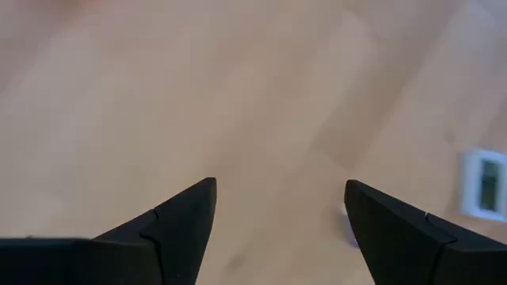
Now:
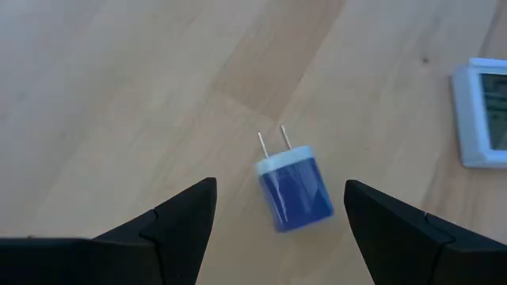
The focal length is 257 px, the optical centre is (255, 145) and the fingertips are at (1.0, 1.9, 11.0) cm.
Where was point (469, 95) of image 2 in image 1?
[472, 172]
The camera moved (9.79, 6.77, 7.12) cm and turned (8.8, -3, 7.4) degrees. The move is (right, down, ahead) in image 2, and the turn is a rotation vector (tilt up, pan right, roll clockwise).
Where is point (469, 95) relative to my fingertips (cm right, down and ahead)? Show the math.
In image 1: (472, 172)
Lens distortion: small
With the camera's turn undone = (472, 172) rotated by (-8.8, 3, -7.4) degrees = (505, 184)
Parallax in y = 184 − 95 = 89 px
Pixels from centre = 184 − 145 = 39 px
Depth = (focal length × move down − pixels from centre × move ahead) ÷ parallax = (257 × 6.77 − 39 × 7.12) ÷ 89 = (1739.89 − 277.68) ÷ 89 = 1462.21 ÷ 89 = 16.4 cm
Right of the camera = (x − centre x) × depth ÷ focal length = (469 − 255) × 16.4 ÷ 257 = 13.7 cm
Down from the camera = (y − centre y) × depth ÷ focal length = (95 − 145) × 16.4 ÷ 257 = -3.2 cm
From the fingertips = (right, down, depth) − fingertips = (13.7, -3.2, 16.4) − (1.0, 1.9, 11.0) = (12.7, -5.1, 5.4) cm
Between the fingers? no
